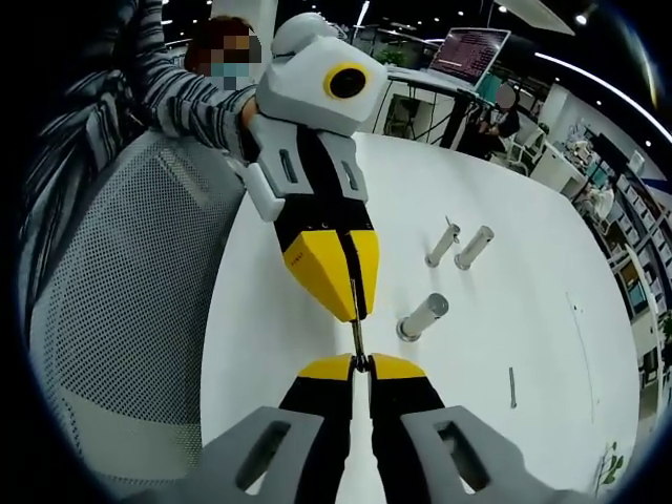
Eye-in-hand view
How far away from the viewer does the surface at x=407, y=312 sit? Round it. 0.22 meters
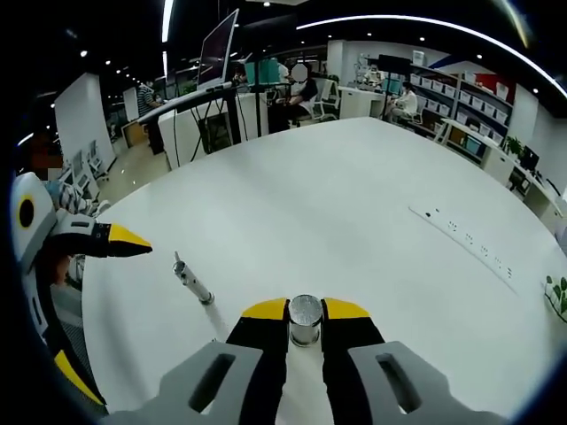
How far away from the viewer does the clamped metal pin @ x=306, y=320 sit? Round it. 0.09 meters
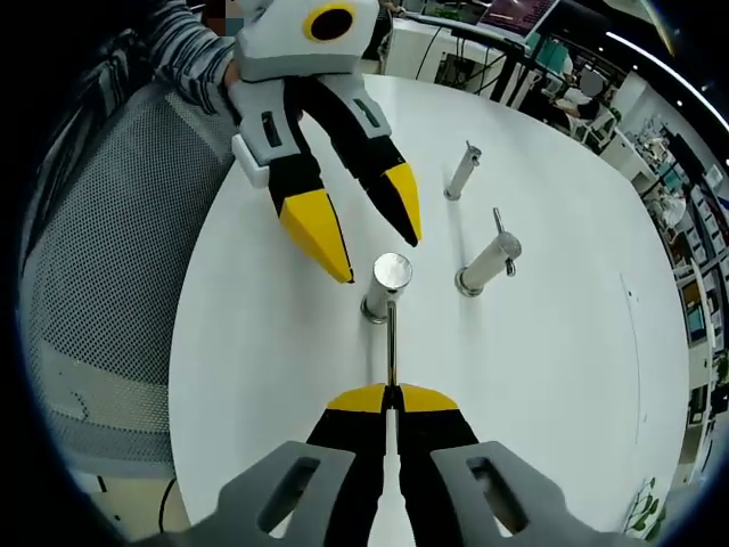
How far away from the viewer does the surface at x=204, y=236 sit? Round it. 0.18 meters
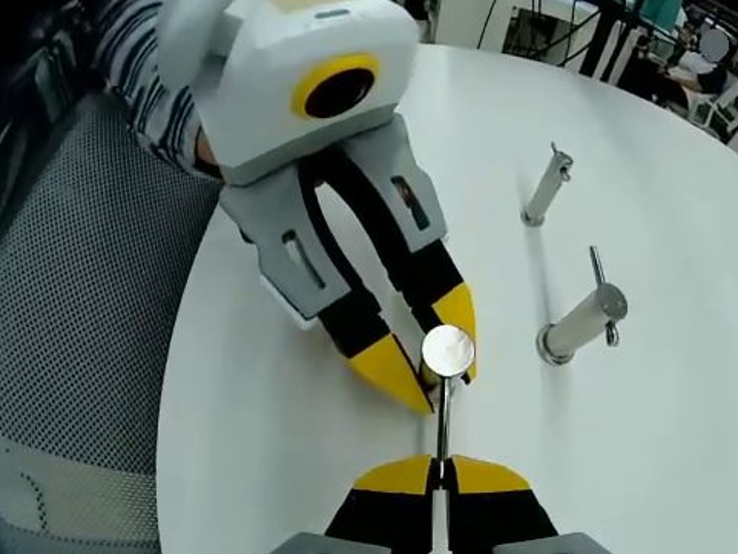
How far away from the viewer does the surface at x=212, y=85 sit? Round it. 0.08 meters
